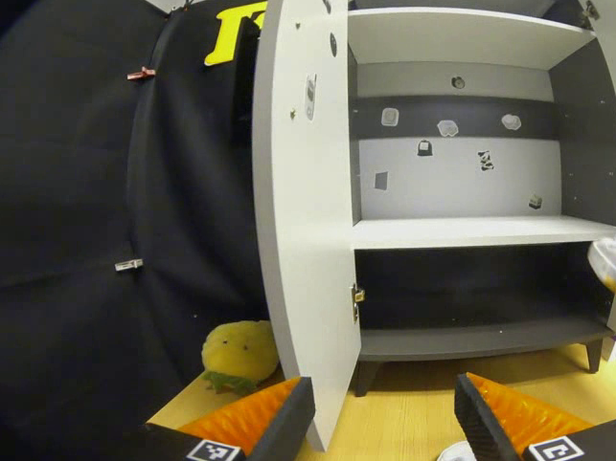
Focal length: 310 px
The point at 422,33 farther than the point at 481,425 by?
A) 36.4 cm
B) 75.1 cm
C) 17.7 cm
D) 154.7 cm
A
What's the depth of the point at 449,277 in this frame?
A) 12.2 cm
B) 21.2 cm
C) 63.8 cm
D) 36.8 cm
C
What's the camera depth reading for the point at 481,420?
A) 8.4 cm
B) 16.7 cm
A
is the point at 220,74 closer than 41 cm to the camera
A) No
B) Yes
A
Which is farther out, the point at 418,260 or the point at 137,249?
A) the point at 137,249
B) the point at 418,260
A
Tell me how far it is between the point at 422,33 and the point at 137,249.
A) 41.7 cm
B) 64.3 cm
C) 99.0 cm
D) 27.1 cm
C
